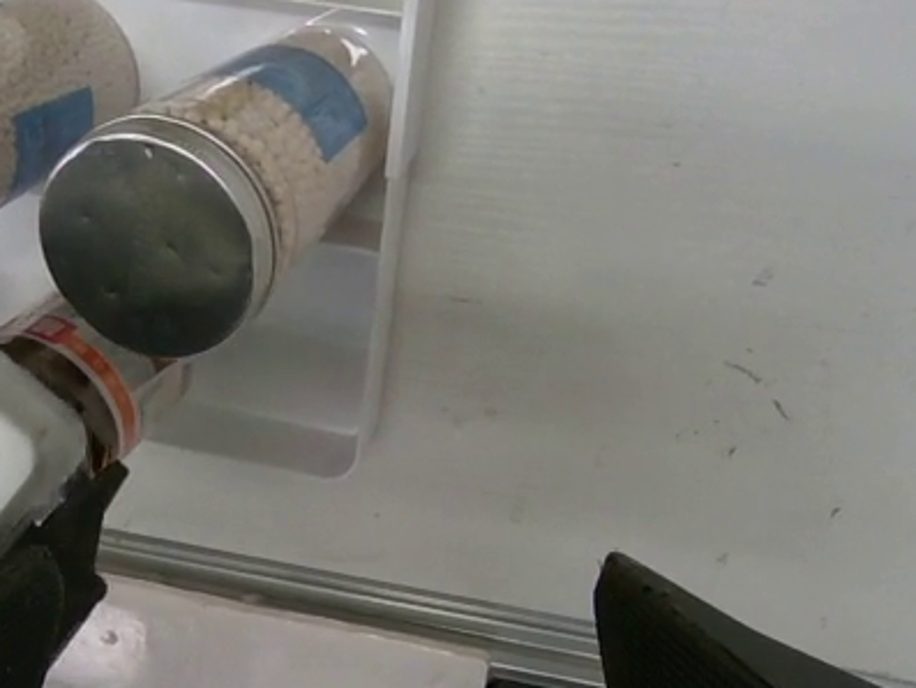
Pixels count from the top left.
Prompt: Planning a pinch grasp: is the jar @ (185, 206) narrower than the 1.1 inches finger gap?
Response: No

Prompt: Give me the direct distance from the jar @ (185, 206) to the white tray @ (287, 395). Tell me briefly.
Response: A string stretched from the jar @ (185, 206) to the white tray @ (287, 395) would measure 7.9 inches.

